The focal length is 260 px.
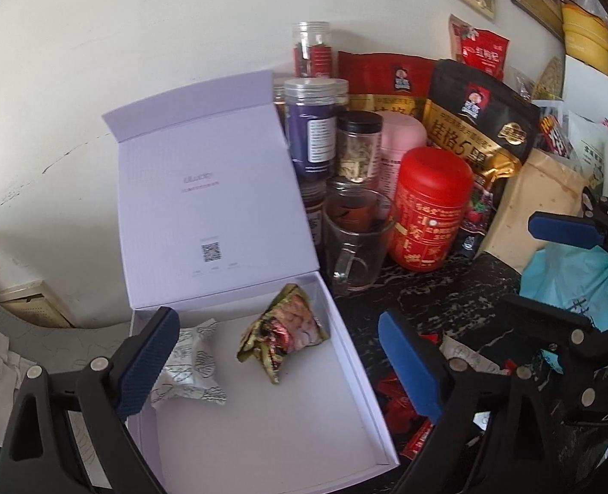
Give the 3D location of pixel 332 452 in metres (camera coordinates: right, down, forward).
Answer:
(0.033, 0.198, 0.196)

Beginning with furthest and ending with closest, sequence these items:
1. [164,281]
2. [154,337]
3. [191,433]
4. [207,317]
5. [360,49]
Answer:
1. [360,49]
2. [207,317]
3. [164,281]
4. [191,433]
5. [154,337]

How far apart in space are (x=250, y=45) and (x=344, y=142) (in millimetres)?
229

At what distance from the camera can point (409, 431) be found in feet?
0.67

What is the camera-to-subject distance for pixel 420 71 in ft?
1.23

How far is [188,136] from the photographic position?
290 mm

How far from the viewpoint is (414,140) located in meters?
0.32

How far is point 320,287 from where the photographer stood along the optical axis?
0.926 ft

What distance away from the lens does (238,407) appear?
0.23m

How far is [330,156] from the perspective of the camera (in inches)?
11.69

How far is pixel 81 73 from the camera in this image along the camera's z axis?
0.24 meters

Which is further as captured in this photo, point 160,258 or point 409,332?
point 160,258

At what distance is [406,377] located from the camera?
8.2 cm

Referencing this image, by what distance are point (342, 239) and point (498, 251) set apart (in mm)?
307

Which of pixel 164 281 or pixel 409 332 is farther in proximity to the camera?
pixel 164 281

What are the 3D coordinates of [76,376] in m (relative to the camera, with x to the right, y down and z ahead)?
(-0.069, 0.043, 0.051)

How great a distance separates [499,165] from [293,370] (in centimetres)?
36.0

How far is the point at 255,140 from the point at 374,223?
0.18 metres

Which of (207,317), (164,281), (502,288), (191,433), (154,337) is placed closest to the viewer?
(154,337)

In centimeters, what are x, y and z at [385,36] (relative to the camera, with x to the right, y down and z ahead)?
(15.9, -37.2, 34.4)

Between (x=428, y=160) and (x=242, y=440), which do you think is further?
(x=428, y=160)

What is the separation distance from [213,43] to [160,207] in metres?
0.27

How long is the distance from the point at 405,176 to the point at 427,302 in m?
0.17
